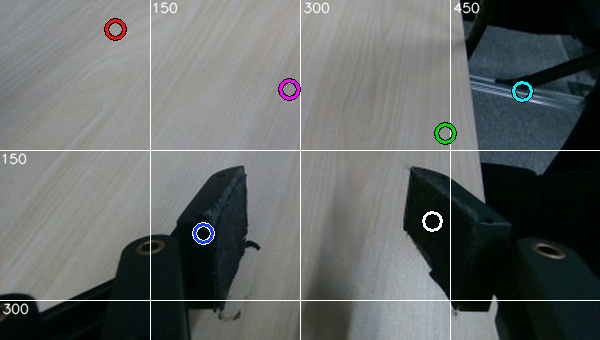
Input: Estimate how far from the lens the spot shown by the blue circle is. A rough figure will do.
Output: It's 7cm away.
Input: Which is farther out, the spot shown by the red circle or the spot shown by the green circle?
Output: The spot shown by the red circle.
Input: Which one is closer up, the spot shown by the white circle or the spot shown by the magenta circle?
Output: The closer one is the spot shown by the white circle.
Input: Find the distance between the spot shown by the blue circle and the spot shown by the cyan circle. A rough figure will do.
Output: 159cm or so.
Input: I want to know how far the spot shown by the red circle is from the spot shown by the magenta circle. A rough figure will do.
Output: Approximately 15cm.
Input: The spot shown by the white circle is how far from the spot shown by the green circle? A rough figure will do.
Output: Best guess: 13cm.
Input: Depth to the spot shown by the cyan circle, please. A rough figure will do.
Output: 129cm from the camera.
